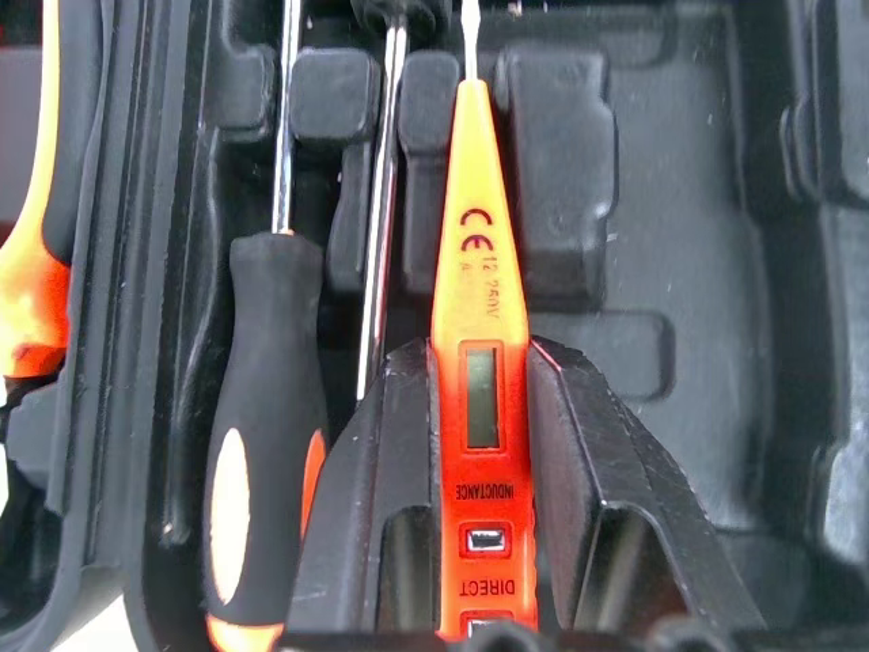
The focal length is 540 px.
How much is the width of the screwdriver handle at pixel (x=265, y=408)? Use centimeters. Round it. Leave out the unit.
2
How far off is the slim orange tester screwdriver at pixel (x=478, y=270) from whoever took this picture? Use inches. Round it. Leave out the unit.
4
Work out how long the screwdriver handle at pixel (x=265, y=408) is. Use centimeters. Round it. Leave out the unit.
8
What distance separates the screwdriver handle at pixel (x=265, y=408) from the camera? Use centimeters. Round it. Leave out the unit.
10
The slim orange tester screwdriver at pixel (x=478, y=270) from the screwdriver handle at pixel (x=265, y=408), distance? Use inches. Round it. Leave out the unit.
2
